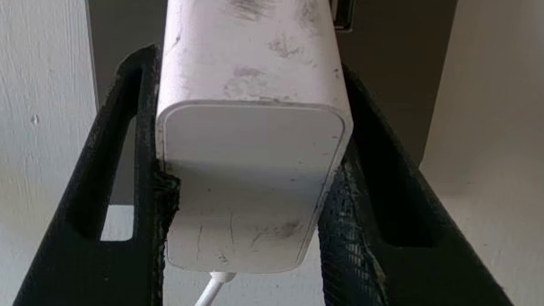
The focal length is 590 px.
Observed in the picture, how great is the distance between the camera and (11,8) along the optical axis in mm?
134

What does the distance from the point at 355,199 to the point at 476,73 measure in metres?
0.078

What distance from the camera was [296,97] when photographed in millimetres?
88

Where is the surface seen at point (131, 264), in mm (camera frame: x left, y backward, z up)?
(18, -76, -14)

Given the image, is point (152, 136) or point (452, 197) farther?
point (452, 197)

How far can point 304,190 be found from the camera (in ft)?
0.332

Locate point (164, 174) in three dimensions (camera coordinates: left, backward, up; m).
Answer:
(0.018, -0.095, -0.003)

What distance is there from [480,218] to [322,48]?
10.3 centimetres

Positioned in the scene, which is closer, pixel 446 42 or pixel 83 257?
pixel 83 257

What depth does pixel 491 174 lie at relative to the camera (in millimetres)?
170

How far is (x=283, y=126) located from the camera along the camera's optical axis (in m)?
0.091

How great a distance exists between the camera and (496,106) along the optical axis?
15.8cm

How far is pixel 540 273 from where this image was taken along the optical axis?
0.190 m

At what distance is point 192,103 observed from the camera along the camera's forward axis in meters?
0.086

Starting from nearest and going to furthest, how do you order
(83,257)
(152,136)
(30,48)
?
(83,257)
(152,136)
(30,48)

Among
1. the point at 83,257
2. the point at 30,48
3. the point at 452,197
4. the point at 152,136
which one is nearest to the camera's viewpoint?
the point at 83,257

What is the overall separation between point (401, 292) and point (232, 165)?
3.2 centimetres

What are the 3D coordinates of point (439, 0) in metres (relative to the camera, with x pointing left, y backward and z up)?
(-0.037, -0.134, 0.034)

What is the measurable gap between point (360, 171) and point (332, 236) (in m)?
0.013

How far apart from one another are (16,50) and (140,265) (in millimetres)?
90

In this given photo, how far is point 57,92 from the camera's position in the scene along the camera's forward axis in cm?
14.8

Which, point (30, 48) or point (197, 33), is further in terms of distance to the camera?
point (30, 48)
